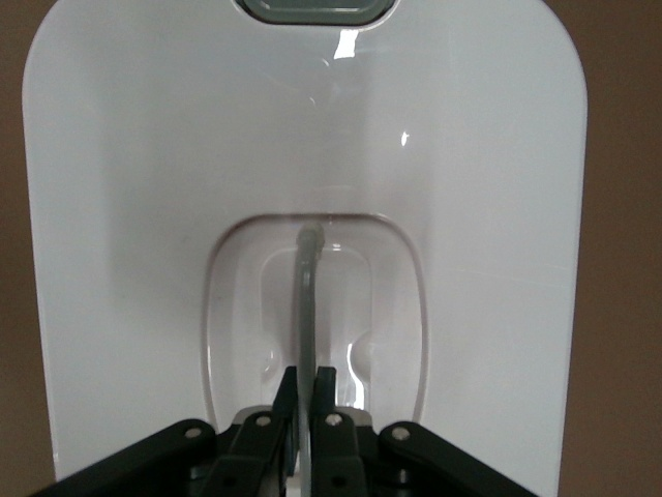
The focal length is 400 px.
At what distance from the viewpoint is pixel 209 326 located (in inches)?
8.01

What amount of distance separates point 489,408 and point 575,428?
0.056 meters

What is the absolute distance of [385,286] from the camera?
0.662ft

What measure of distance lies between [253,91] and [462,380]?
0.574 ft

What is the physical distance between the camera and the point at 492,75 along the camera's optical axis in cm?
17.8

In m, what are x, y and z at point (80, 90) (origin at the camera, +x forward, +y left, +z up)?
(0.182, 0.116, 0.074)

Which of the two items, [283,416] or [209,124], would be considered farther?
[209,124]

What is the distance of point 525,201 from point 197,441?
0.559 ft

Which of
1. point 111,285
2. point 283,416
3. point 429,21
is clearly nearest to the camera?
point 283,416

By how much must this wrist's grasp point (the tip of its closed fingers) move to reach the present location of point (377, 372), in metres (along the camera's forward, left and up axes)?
(0.040, -0.032, 0.002)

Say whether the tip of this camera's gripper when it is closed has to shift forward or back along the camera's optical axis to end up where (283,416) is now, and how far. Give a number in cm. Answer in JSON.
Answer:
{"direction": "back", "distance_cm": 4.1}

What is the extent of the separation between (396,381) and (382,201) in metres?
0.092

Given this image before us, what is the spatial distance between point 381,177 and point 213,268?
93 millimetres

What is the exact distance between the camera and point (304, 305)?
183 mm

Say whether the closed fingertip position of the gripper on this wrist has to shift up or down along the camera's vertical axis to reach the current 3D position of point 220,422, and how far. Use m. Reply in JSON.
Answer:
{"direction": "down", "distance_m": 0.026}

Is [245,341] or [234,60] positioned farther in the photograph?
[245,341]

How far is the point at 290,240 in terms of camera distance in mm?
196

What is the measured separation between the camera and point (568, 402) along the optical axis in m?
0.218

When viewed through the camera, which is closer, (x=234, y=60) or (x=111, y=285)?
(x=234, y=60)

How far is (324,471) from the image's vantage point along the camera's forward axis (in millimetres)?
89

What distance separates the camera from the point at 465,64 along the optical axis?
178mm

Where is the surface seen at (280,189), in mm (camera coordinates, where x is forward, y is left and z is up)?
(191, 25, 30)

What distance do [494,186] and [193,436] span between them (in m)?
0.162

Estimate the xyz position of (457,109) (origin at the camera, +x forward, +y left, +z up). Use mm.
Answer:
(183, -57, 66)

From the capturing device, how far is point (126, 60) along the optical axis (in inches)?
7.06

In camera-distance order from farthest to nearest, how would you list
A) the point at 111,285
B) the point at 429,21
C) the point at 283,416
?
the point at 111,285 → the point at 429,21 → the point at 283,416

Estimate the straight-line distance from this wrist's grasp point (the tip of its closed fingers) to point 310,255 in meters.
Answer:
0.068
